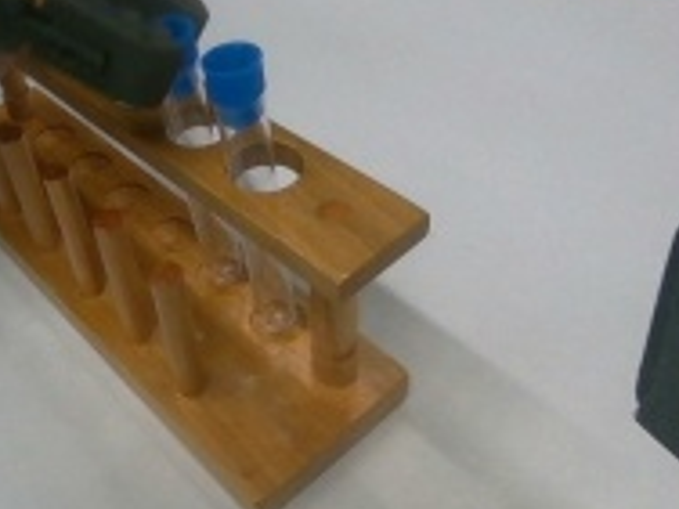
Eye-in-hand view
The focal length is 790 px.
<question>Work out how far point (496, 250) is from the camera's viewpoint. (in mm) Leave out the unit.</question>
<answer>325</answer>
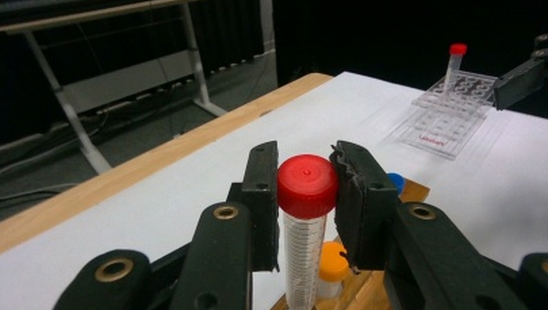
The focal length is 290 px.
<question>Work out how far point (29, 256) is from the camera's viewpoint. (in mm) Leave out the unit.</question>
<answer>339</answer>
